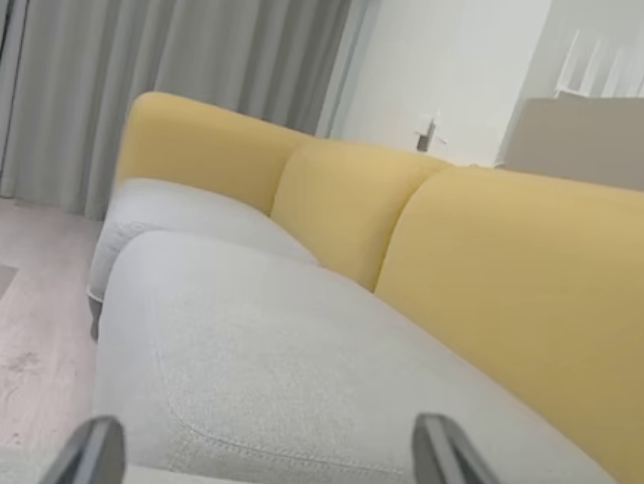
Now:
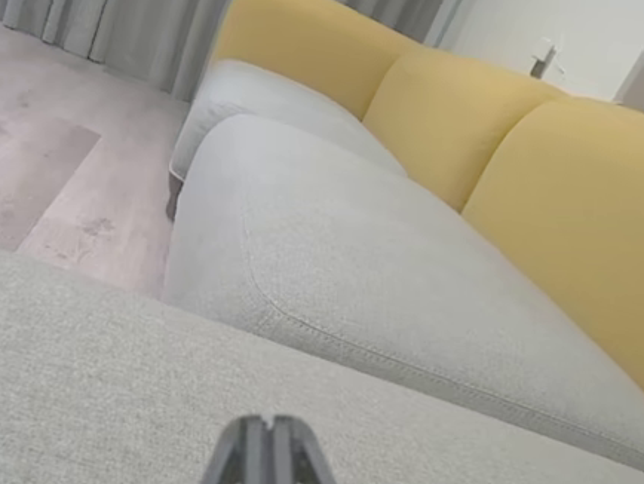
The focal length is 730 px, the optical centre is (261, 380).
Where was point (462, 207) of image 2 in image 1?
[374, 286]
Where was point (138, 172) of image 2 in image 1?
[59, 299]
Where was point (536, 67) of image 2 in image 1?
[420, 142]
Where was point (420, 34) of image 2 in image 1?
[310, 128]
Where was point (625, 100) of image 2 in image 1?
[504, 162]
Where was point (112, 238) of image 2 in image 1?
[38, 371]
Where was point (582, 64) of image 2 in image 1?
[460, 134]
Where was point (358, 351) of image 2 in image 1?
[281, 459]
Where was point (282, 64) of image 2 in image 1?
[184, 174]
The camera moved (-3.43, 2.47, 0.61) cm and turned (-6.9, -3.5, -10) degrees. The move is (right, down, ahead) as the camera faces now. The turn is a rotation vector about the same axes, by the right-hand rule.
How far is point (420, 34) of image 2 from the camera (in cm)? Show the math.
Match in image 1: (310, 128)
Lens distortion: small
With the camera's turn undone = (310, 128) rotated by (6.9, 3.5, 10) degrees = (412, 40)
Shift in x = 412 − 420 = -8 px, too small to triangulate
Estimated depth ≈ 343.2 cm
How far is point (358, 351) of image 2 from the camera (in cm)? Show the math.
Match in image 1: (281, 459)
Lens distortion: small
With the camera's turn undone = (281, 459) rotated by (6.9, 3.5, 10) degrees = (319, 377)
Shift in x = 319 − 358 = -39 px
Pixels from centre = 319 − 261 = 58 px
Depth = (focal length × move right − pixels from centre × move ahead) ÷ shift = (730 × (-3.43) − 58 × 0.61) ÷ (-39) = (-2503.9 − 35.38) ÷ (-39) = -2539.28 ÷ (-39) = 65.1 cm
